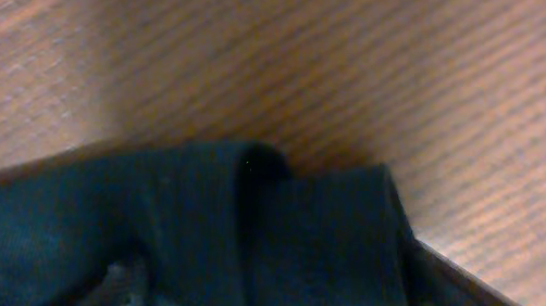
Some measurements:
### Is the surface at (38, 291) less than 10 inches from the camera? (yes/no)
Yes

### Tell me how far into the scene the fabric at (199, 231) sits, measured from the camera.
The fabric at (199, 231) lies at roughly 3.4 inches from the camera.

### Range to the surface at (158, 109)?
Measured from the camera, the surface at (158, 109) is 3.6 inches away.

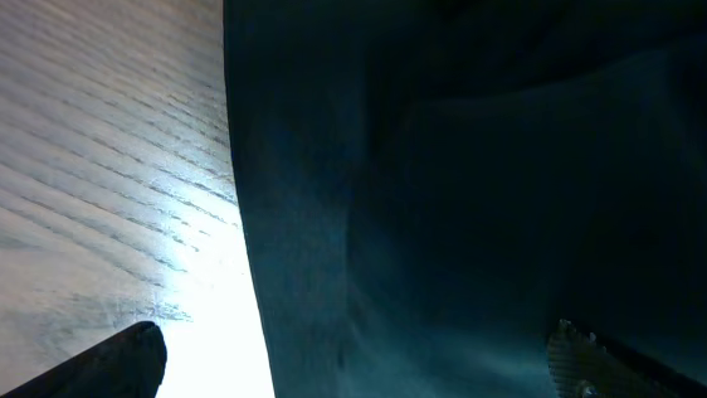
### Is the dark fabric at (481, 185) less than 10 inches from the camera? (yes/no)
Yes

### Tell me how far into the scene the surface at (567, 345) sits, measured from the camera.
The surface at (567, 345) lies at roughly 3.5 inches from the camera.

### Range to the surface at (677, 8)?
Measured from the camera, the surface at (677, 8) is 4.7 inches away.

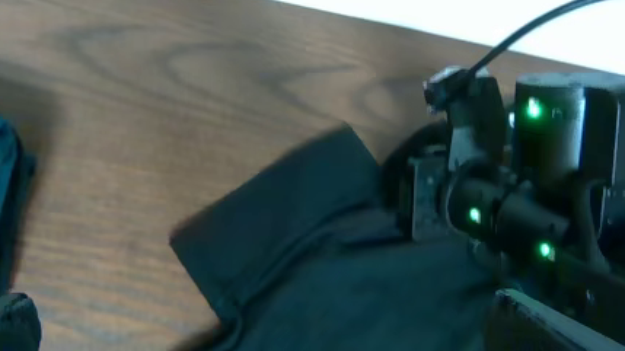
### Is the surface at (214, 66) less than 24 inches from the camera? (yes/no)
Yes

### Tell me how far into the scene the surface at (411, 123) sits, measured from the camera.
The surface at (411, 123) lies at roughly 20.3 inches from the camera.

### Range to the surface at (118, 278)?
Measured from the camera, the surface at (118, 278) is 14.5 inches away.

